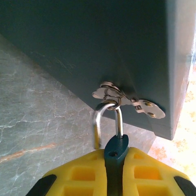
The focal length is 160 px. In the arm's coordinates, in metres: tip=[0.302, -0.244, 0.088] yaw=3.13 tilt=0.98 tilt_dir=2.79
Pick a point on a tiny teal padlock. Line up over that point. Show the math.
Tiny teal padlock: pixel (116, 147)
Going straight down, the gripper lands at: (36, 105)
Offset right in the image ≈ -0.002 m
Offset up in the image ≈ 0.017 m, after correcting for the viewing angle (in raw pixels, the point is below the landing spot)
Image right, in the arm's axes = (cos(yaw), sin(yaw)) = (cos(3.13), sin(3.13)) = (-1.000, 0.012)
Image up, in the arm's axes = (-sin(yaw), cos(yaw)) = (-0.012, -1.000)
Move = offset right * image right + offset up * image up = -0.002 * (-1.000, 0.012) + 0.017 * (-0.012, -1.000) = (0.002, -0.017) m
Target = tip + move = (0.302, -0.244) + (0.002, -0.017) = (0.304, -0.261) m
Distance to move = sqrt(0.002^2 + (-0.017)^2) = 0.017 m
Already lined up (within 0.02 m)? 0.017 < 0.02, so yes
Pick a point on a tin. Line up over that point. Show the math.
Tin: pixel (85, 53)
Going straight down, the gripper lands at: (36, 105)
Offset right in the image ≈ 0.000 m
Offset up in the image ≈ 0.063 m
Image right, in the arm's axes = (cos(yaw), sin(yaw)) = (cos(3.13), sin(3.13)) = (-1.000, 0.012)
Image up, in the arm's axes = (-sin(yaw), cos(yaw)) = (-0.012, -1.000)
Move = offset right * image right + offset up * image up = 0.000 * (-1.000, 0.012) + 0.063 * (-0.012, -1.000) = (-0.001, -0.063) m
Target = tip + move = (0.302, -0.244) + (-0.001, -0.063) = (0.301, -0.307) m
Distance to move = sqrt((-0.001)^2 + (-0.063)^2) = 0.063 m
Already lined up (within 0.02 m)? 0.063 >= 0.02, so no
